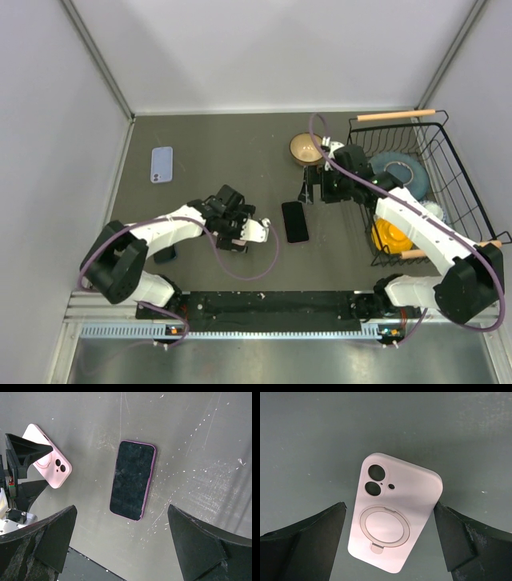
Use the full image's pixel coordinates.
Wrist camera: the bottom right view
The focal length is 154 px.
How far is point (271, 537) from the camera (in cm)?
6.7
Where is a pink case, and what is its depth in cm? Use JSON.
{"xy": [394, 526], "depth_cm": 16.1}
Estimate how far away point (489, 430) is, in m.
0.11
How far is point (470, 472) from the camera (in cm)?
12.7
